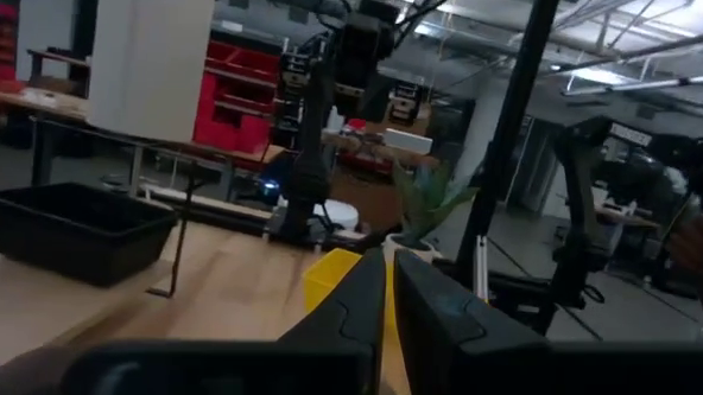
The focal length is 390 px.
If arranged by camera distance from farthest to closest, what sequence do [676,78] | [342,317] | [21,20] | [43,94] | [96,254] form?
[676,78] → [21,20] → [43,94] → [96,254] → [342,317]

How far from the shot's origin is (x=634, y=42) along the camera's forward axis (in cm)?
445.4

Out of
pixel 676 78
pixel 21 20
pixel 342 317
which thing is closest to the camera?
pixel 342 317

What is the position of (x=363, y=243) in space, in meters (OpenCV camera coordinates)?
(0.026, 0.097, 0.806)

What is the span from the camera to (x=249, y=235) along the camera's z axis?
2.574 ft

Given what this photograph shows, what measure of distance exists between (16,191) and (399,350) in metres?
0.483

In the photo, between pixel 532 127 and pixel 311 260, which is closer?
pixel 311 260

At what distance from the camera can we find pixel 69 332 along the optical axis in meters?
0.332

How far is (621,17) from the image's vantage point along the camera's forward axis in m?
4.217

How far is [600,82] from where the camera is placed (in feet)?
16.489

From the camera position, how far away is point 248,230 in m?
0.793

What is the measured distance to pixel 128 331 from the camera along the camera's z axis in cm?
41.4

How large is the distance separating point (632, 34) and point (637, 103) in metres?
1.000

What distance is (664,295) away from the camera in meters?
4.166

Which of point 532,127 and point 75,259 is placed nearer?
point 75,259

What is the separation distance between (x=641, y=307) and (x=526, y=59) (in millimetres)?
4231

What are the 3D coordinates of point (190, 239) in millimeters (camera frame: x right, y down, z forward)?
(-291, 75, 698)

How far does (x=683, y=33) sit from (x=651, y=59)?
0.530 metres

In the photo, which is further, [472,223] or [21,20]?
[21,20]

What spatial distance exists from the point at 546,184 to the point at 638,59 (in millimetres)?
1830

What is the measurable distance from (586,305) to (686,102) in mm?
5688

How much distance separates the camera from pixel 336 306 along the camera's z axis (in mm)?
70

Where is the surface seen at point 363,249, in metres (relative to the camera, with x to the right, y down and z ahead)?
(0.026, 0.109, 0.803)
